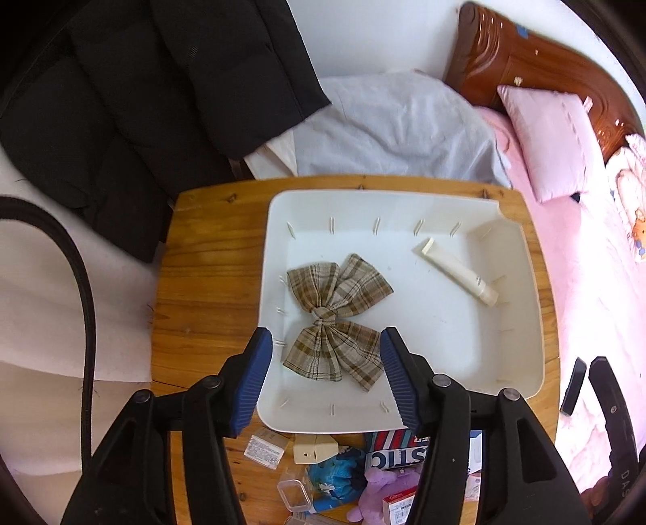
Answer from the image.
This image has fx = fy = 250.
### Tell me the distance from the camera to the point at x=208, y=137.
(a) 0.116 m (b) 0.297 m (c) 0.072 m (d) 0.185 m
(b) 0.297 m

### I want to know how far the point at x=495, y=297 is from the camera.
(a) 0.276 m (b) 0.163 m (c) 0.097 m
(a) 0.276 m

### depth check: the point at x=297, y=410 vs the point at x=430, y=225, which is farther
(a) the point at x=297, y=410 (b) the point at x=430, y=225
(b) the point at x=430, y=225

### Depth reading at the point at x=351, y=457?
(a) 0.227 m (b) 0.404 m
(a) 0.227 m

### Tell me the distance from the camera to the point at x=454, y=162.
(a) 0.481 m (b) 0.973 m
(a) 0.481 m

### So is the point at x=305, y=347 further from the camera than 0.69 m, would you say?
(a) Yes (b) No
(b) No

